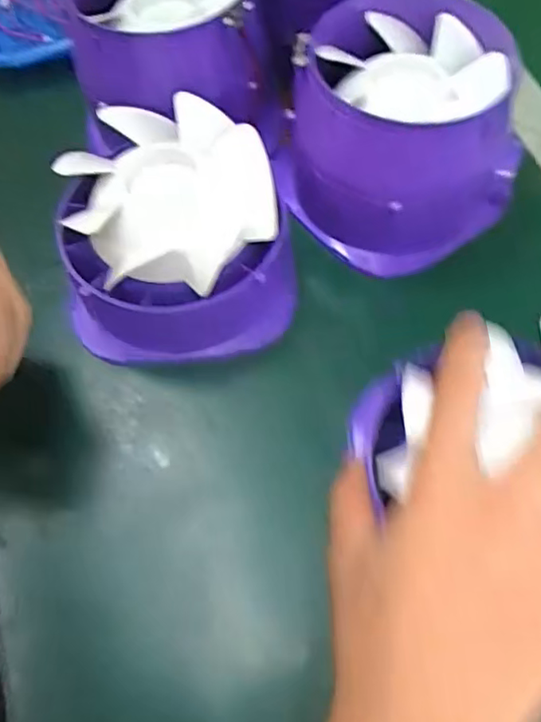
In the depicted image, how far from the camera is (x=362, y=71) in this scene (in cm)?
37.9

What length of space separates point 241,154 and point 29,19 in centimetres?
28.4

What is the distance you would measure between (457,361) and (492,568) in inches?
3.50

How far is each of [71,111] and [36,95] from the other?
3.1cm

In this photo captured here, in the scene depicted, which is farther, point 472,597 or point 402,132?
point 402,132

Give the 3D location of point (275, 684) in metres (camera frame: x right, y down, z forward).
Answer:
(0.003, 0.211, 0.407)

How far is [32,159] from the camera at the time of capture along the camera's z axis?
1.653 ft

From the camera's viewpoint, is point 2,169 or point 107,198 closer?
point 107,198

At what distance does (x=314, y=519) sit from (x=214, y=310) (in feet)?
0.50

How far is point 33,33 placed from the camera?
508 millimetres

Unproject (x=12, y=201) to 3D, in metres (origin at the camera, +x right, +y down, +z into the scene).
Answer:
(-0.220, -0.136, 0.544)

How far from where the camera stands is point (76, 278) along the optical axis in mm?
343

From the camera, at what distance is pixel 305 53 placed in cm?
35.6

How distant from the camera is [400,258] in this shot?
0.40 metres

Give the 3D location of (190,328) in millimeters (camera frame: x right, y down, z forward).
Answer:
(-44, -18, 351)

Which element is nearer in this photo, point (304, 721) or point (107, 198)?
point (107, 198)

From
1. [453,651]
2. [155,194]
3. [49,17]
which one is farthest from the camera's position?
[49,17]

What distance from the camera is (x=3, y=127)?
0.49m

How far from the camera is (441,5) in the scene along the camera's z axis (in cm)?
38.1

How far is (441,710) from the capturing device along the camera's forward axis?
19.5 cm

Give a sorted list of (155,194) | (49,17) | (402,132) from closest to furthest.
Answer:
1. (402,132)
2. (155,194)
3. (49,17)
